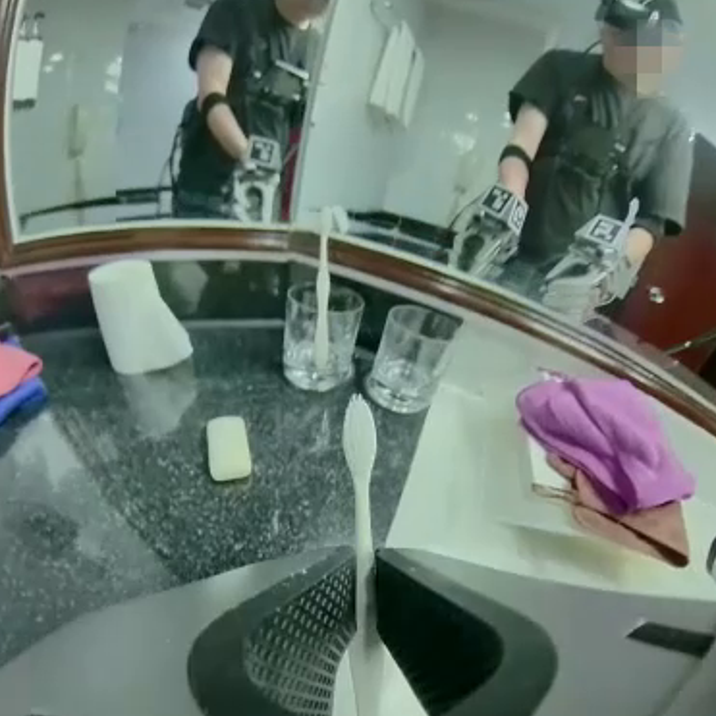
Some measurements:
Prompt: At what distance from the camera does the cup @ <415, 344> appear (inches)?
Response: approximately 10.5 in

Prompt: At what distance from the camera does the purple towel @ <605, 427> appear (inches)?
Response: approximately 8.1 in

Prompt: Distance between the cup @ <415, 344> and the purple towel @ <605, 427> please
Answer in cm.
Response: approximately 18.4 cm

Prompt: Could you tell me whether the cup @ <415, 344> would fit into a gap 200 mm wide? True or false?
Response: true

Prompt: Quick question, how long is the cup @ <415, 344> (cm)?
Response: approximately 11.5 cm

